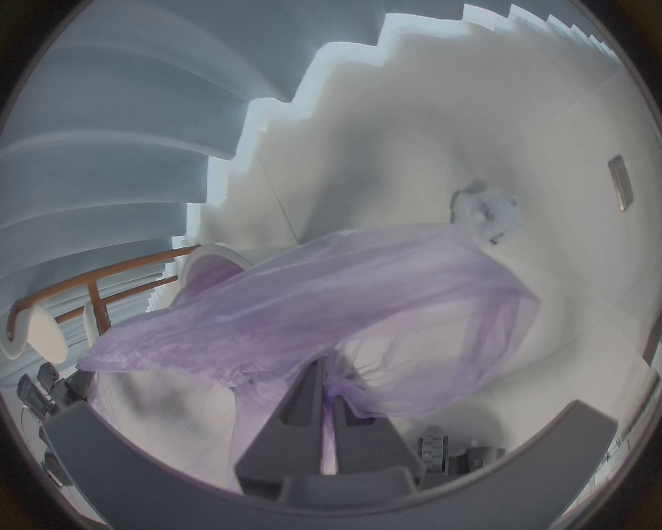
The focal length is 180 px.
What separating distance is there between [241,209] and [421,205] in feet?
1.42

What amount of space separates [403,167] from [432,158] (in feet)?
0.18

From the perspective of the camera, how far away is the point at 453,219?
26.5 cm

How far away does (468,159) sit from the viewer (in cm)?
23.2

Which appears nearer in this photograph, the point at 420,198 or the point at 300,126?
the point at 420,198

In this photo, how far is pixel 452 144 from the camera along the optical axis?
236mm

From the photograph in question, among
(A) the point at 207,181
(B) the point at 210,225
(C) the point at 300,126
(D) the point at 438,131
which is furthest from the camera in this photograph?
(B) the point at 210,225

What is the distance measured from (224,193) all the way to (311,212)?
0.31 m

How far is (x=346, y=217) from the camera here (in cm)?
34.0

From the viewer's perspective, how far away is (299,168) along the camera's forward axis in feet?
1.17

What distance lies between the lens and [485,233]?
201mm

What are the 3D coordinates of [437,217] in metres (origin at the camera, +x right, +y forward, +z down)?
(0.183, 0.276, -0.085)

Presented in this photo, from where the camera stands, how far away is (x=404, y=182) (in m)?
0.28

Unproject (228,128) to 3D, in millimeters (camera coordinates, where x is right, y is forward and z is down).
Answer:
(-237, 312, -318)

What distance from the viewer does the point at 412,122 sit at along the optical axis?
25.2cm

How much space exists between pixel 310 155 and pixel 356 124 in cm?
11.3

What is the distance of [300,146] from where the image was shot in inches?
13.54

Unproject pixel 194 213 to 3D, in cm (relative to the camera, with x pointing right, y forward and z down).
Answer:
(-50.2, 53.9, -19.5)

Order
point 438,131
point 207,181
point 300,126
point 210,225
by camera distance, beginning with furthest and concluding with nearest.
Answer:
point 210,225, point 207,181, point 300,126, point 438,131

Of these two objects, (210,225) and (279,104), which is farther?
(210,225)

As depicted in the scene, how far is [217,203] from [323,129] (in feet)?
1.26

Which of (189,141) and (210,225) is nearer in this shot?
(189,141)

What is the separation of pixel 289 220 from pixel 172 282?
84.8 cm
